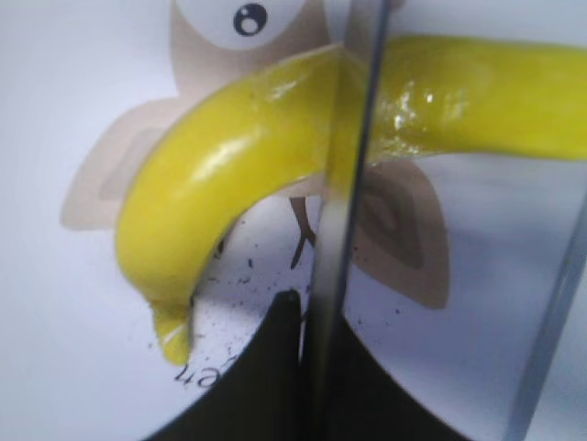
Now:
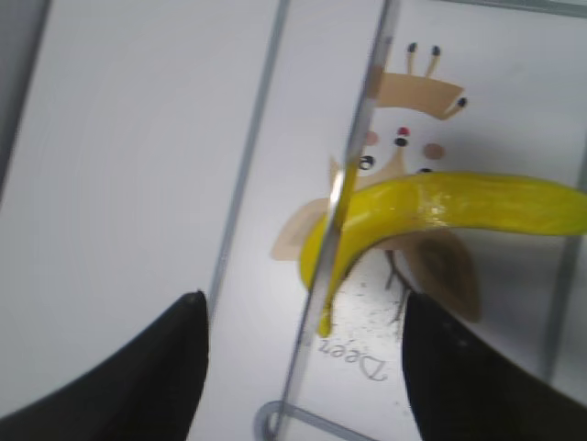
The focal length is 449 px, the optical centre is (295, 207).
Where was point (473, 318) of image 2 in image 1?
[436, 302]
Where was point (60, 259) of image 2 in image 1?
out of view
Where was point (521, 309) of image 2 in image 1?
[513, 284]
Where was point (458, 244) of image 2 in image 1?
[418, 182]
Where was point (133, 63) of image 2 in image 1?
out of view
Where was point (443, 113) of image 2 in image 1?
out of view
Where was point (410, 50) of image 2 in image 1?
out of view
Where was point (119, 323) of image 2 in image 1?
out of view
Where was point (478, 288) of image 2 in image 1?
[448, 254]
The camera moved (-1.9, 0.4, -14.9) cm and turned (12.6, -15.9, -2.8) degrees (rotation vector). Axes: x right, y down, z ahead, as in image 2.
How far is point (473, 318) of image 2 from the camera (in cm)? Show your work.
In image 1: (436, 302)
Lens distortion: small
Without the rotation = (436, 302) rotated by (-12.6, 15.9, 2.8) degrees = (602, 448)
Parallax in y = 448 - 318 = 130 px
Pixels from centre = 448 - 207 = 241 px
Depth = (focal length * move down - pixels from centre * move ahead) / parallax = (449 * 0.4 - 241 * (-14.9)) / 130 = (179.6 - (-3590.9)) / 130 = 3770.5 / 130 = 29.0 cm
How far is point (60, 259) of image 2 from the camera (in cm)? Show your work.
In image 1: out of view, so can't triangulate
Estimated depth ≈ 38.7 cm
